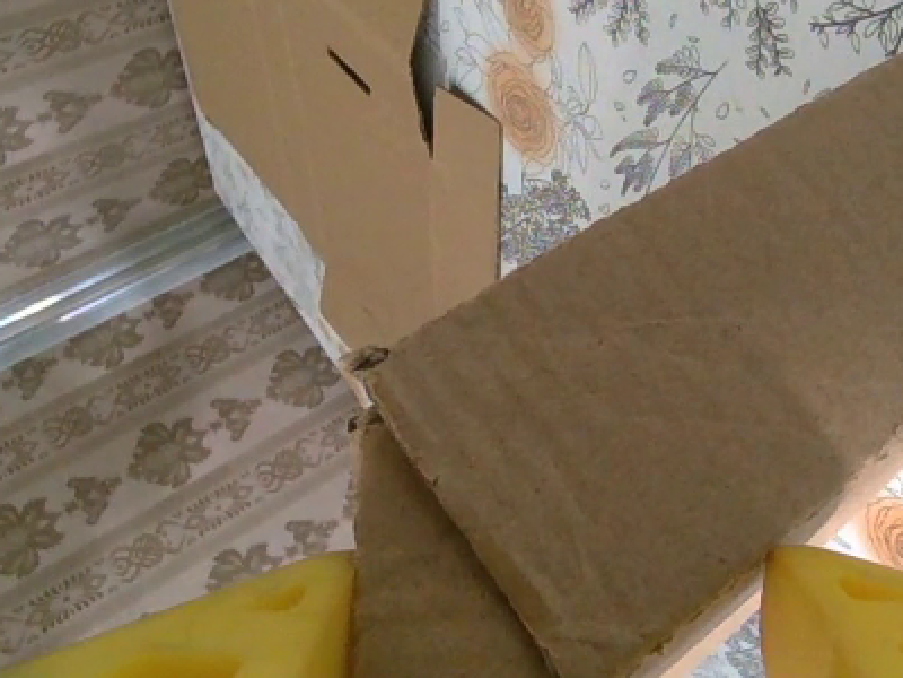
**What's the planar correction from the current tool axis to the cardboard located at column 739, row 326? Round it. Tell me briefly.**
You'd go 2 cm right and 2 cm up.

